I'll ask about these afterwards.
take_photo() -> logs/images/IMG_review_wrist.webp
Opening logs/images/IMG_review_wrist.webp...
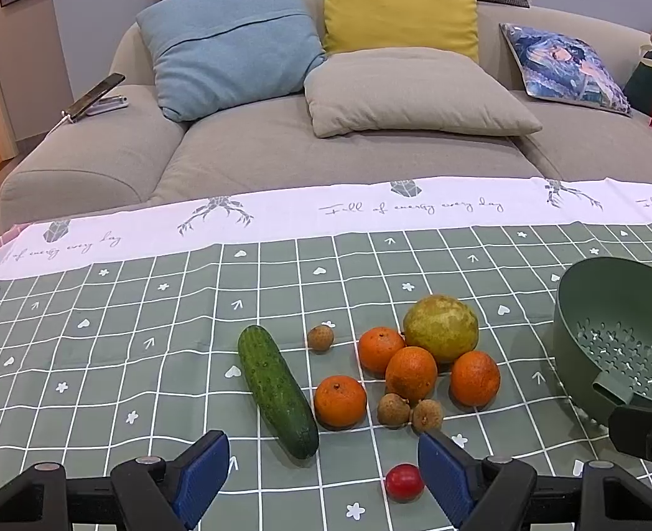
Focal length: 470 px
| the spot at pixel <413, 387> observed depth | 36.8 centimetres. |
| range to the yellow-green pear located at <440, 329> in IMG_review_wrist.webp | 39.0 centimetres. |
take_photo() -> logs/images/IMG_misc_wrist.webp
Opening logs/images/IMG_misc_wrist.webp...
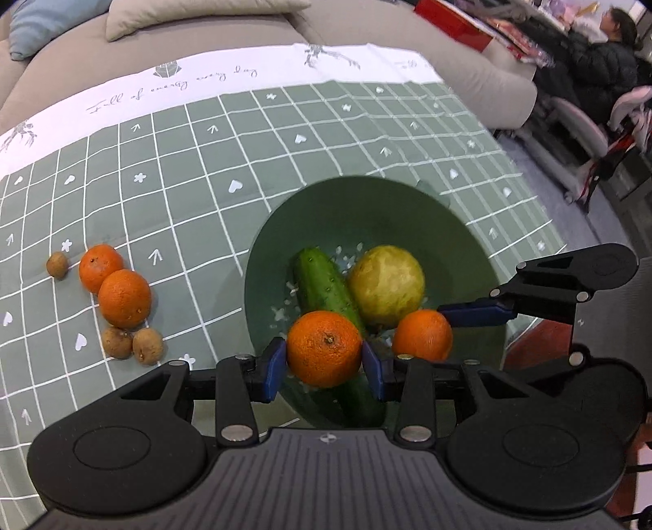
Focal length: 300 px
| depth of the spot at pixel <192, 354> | 21.9 centimetres. |
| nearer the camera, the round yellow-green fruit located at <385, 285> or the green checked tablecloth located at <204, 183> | The round yellow-green fruit. |
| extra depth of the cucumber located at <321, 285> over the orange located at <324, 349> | 8.0 centimetres. |
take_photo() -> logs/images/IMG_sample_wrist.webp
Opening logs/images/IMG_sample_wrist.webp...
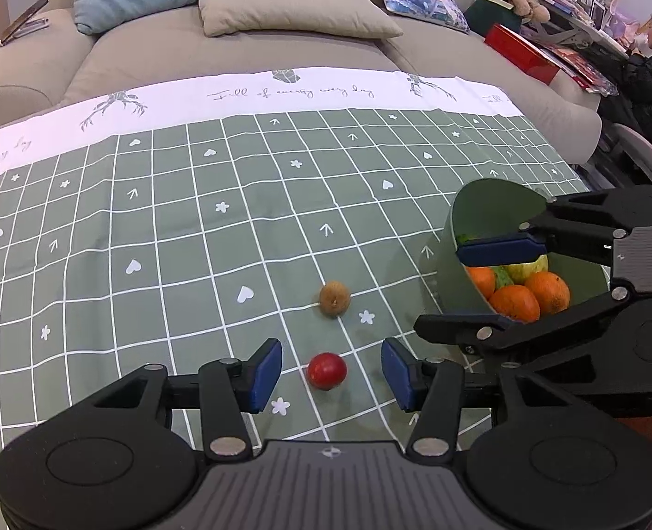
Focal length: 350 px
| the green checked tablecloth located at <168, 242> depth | 30.1 centimetres. |
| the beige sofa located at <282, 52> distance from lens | 57.8 centimetres. |
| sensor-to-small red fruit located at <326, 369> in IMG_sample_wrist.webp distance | 24.2 centimetres. |
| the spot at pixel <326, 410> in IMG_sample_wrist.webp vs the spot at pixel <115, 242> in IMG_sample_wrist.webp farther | The spot at pixel <115, 242> in IMG_sample_wrist.webp. |
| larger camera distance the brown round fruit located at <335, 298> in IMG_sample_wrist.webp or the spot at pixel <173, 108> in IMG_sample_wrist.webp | The spot at pixel <173, 108> in IMG_sample_wrist.webp. |
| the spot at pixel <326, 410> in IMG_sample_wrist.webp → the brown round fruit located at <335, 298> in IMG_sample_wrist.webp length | 8.9 centimetres. |
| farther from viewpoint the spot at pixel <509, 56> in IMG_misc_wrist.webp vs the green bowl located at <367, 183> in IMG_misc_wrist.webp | The spot at pixel <509, 56> in IMG_misc_wrist.webp. |
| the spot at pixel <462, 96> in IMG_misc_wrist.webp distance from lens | 74.5 centimetres. |
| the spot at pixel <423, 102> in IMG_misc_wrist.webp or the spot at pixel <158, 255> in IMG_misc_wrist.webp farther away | The spot at pixel <423, 102> in IMG_misc_wrist.webp. |
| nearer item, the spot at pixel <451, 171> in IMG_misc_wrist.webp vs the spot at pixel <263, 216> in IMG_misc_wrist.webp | The spot at pixel <263, 216> in IMG_misc_wrist.webp. |
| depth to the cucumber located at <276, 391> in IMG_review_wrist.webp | 36.2 centimetres. |
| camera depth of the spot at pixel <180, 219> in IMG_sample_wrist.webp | 31.9 centimetres. |
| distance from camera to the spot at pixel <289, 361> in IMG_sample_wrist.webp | 26.2 centimetres. |
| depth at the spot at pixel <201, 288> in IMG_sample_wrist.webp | 28.2 centimetres. |
